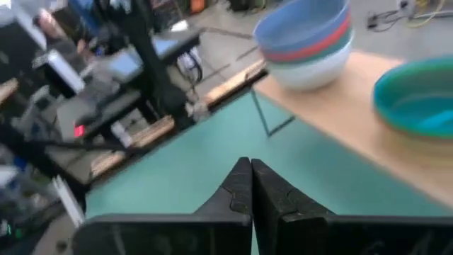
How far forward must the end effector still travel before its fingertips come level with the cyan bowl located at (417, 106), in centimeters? 18.2 centimeters forward.
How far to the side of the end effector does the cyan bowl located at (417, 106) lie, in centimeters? It comes to 22.6 centimeters to the right.
